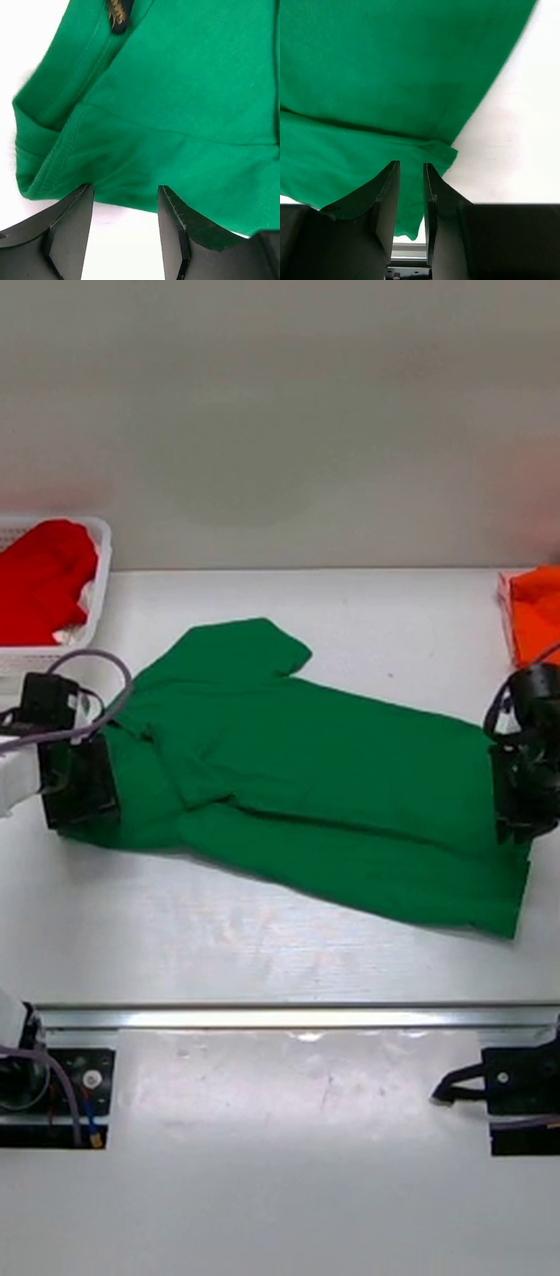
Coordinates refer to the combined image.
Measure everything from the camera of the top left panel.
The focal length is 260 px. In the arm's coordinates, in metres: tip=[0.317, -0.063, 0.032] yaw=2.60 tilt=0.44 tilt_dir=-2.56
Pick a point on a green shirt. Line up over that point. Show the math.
Green shirt: pixel (191, 100)
Spot straight below the gripper: (120, 177)
Gap right in the picture ≈ 0.043 m
Gap up in the picture ≈ 0.045 m
Picture right, in the arm's axes = (cos(yaw), sin(yaw)) = (cos(2.60), sin(2.60)) = (-0.857, 0.516)
Picture up, in the arm's axes = (-sin(yaw), cos(yaw)) = (-0.516, -0.857)
Move = gap right × picture right + gap up × picture up = 0.043 × (-0.857, 0.516) + 0.045 × (-0.516, -0.857) = (-0.060, -0.016) m
Goal = tip + move = (0.317, -0.063) + (-0.060, -0.016) = (0.257, -0.079) m
Length of the move = √((-0.060)² + (-0.016)²) = 0.062 m
Lined up to begin with (within 0.02 m)? 0.062 ≥ 0.02, so no
